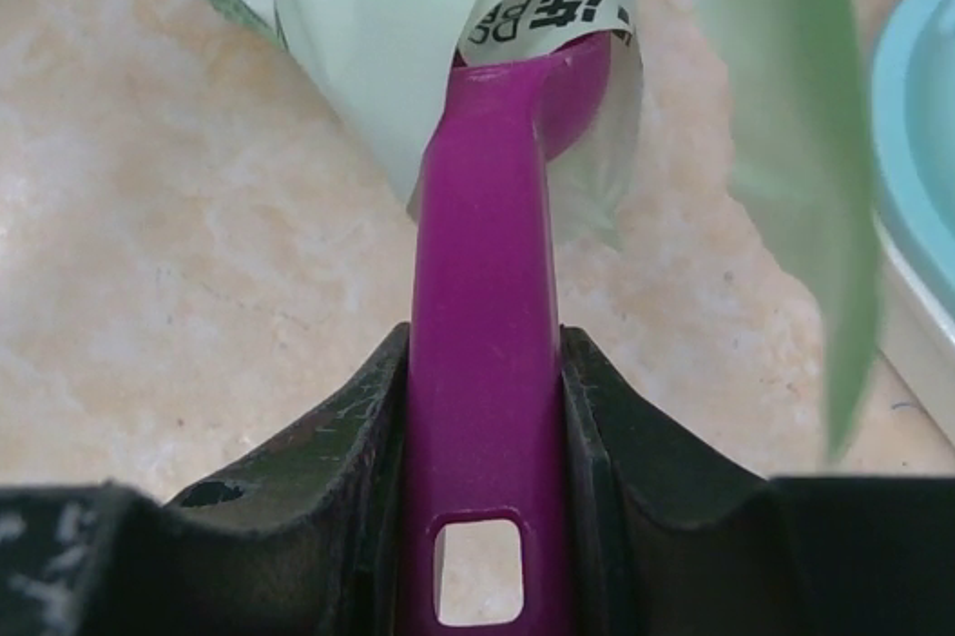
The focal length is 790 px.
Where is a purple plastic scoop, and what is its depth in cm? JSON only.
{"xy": [520, 107], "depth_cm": 14.3}
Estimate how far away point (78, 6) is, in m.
0.349
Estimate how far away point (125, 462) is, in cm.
31.6
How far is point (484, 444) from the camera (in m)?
0.104
